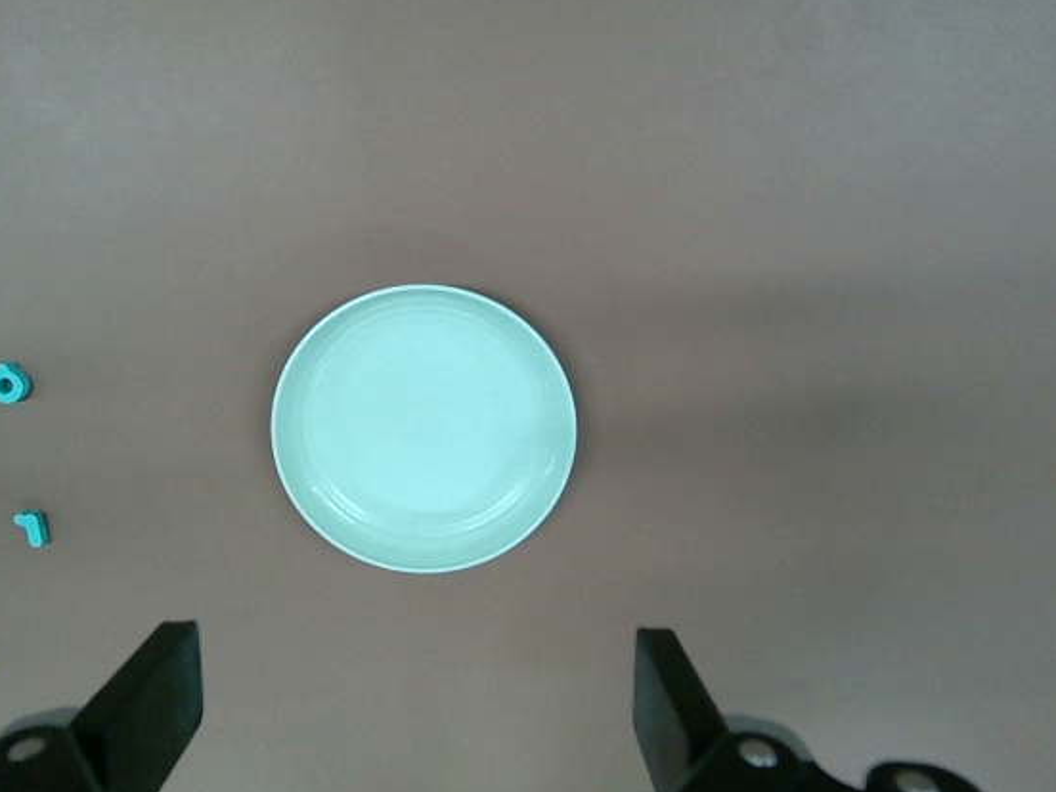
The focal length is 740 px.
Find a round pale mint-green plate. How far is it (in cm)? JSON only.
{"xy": [423, 408], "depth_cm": 49.7}
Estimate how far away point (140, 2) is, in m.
0.436
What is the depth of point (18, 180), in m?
0.462
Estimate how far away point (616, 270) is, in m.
0.479
